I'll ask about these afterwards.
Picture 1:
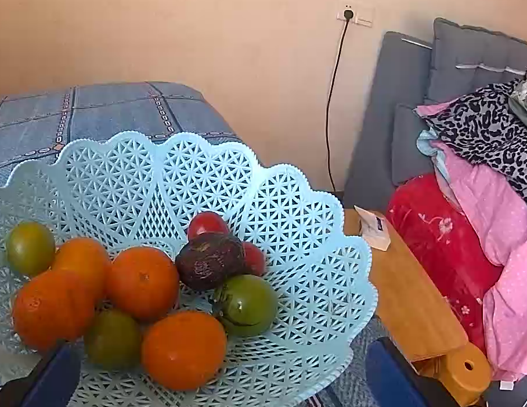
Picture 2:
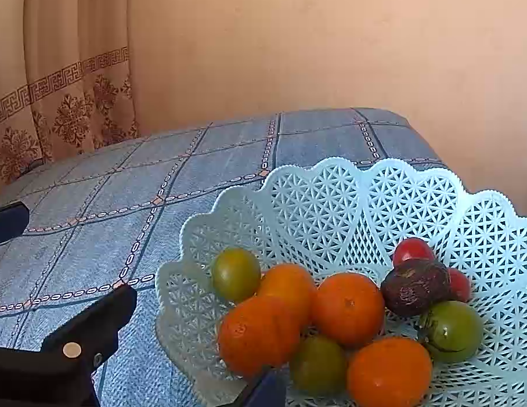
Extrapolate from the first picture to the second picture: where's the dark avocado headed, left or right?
right

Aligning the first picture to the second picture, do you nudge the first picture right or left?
right

